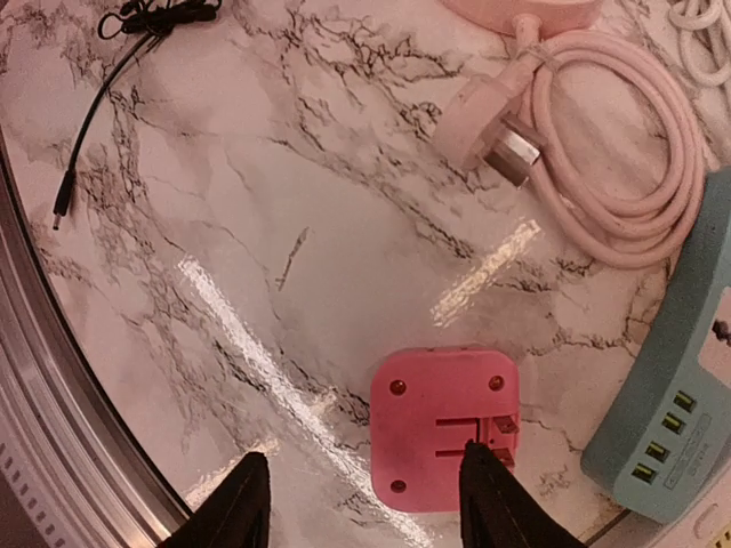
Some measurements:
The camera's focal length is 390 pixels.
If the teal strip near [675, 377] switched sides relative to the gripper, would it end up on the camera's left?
Yes.
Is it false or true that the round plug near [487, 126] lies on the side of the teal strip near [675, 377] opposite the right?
True.
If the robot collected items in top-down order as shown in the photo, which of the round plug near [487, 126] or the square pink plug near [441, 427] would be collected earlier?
The round plug.
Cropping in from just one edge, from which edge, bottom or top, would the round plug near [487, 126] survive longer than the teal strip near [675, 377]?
Bottom.
